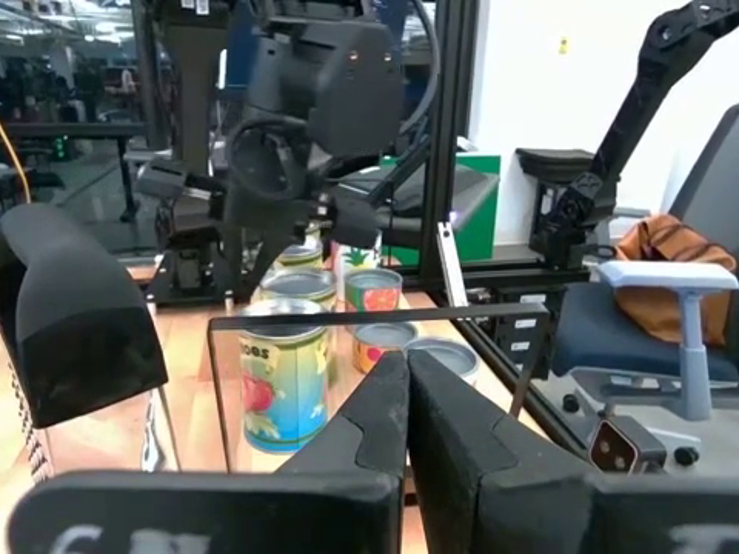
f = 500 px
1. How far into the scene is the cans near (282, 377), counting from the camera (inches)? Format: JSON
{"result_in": 13.9}
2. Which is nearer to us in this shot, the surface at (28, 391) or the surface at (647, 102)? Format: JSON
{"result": "surface at (28, 391)"}
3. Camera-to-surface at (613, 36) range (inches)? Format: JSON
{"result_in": 108.7}
